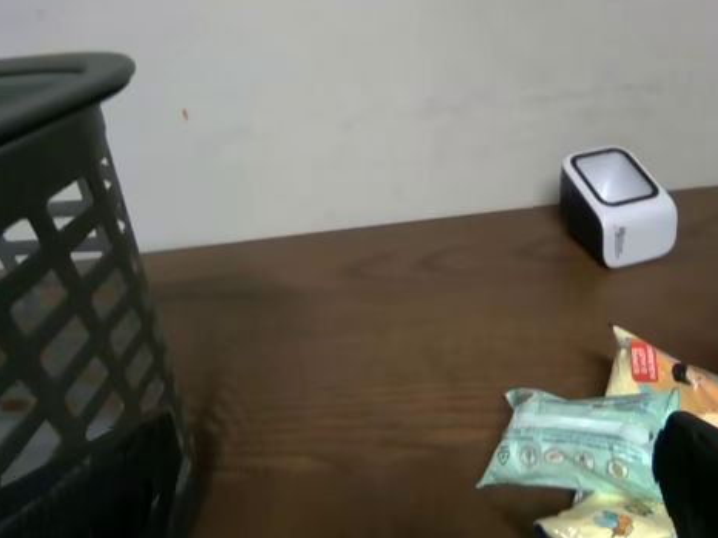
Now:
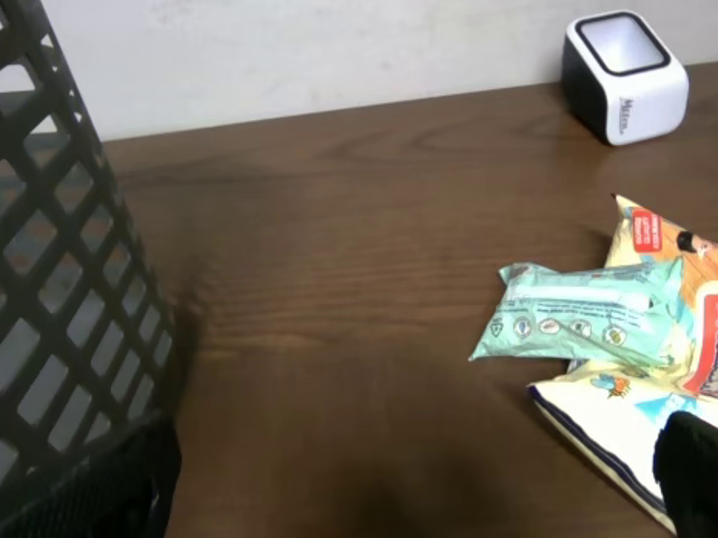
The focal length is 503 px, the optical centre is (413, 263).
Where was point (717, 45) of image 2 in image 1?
[701, 173]
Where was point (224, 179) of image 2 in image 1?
[243, 294]
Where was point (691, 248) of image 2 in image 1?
[685, 380]
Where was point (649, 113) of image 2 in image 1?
[642, 239]
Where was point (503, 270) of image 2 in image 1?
[509, 394]
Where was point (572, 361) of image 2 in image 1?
[578, 492]
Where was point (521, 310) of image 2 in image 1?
[527, 439]
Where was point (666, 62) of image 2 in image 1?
[655, 193]
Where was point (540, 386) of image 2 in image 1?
[545, 523]
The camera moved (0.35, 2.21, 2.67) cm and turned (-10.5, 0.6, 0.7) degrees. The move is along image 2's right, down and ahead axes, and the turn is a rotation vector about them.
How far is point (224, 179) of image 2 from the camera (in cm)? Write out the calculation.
Match in image 1: (243, 294)
Lens distortion: small
With the camera's turn undone = (243, 294) rotated by (10.5, -0.6, -0.7) degrees = (236, 204)
Shift in y = 204 − 179 = 25 px
Pixels from centre = 204 − 263 = -59 px
Depth = (focal length × move down − pixels from centre × move ahead) / shift = (503 × 2.21 − (-59) × 2.67) / 25 = (1111.63 − (-157.53)) / 25 = 1269.16 / 25 = 50.8 cm
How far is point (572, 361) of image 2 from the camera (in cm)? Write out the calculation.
Match in image 1: (578, 492)
Lens distortion: small
With the camera's turn undone = (578, 492) rotated by (10.5, -0.6, -0.7) degrees = (564, 386)
Shift in y = 386 − 361 = 25 px
Pixels from centre = 386 − 263 = 123 px
Depth = (focal length × move down − pixels from centre × move ahead) / shift = (503 × 2.21 − 123 × 2.67) / 25 = (1111.63 − 328.41) / 25 = 783.22 / 25 = 31.3 cm
